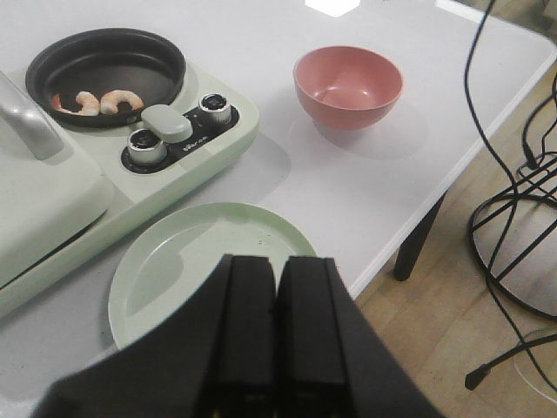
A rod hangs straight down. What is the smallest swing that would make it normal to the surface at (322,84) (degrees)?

55 degrees.

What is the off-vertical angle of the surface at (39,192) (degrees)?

83 degrees.

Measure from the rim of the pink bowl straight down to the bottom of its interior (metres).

0.05 m.

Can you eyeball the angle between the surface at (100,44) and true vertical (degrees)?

26 degrees.

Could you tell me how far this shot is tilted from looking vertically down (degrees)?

38 degrees.

